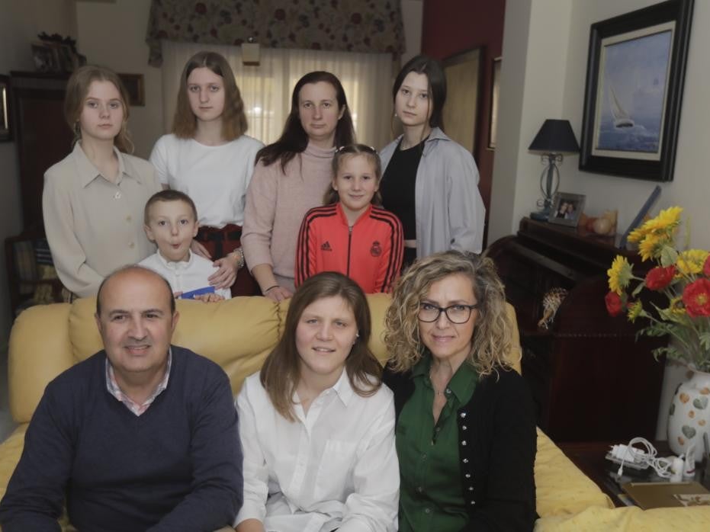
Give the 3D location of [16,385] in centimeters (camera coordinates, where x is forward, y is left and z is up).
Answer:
(181, 95, -34)

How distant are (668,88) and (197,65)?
1.84 meters

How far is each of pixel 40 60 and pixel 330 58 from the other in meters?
2.77

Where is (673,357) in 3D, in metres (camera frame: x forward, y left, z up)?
(2.15, -1.09, -0.31)

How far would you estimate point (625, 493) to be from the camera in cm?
185

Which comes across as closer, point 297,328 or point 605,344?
point 297,328

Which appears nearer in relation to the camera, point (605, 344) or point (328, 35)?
point (605, 344)

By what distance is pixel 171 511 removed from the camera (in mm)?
1391

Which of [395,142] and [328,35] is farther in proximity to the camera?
[328,35]

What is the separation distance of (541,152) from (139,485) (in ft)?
8.48

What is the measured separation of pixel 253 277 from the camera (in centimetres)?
236

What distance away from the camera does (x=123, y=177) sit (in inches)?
87.2

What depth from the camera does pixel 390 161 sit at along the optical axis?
2412 millimetres

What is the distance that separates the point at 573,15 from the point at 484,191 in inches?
71.1

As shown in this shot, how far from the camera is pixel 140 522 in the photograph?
146cm

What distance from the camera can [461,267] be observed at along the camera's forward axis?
1.50 m

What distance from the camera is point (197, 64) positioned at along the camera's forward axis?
7.32 ft

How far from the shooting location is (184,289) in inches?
85.2

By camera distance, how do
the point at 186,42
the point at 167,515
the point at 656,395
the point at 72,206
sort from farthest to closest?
the point at 186,42
the point at 656,395
the point at 72,206
the point at 167,515

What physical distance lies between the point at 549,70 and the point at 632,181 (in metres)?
0.90

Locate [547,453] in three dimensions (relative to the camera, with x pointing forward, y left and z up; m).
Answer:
(1.80, -0.55, -0.53)

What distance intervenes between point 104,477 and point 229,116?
4.47ft

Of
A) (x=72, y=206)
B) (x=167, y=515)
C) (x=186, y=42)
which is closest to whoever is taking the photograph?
(x=167, y=515)
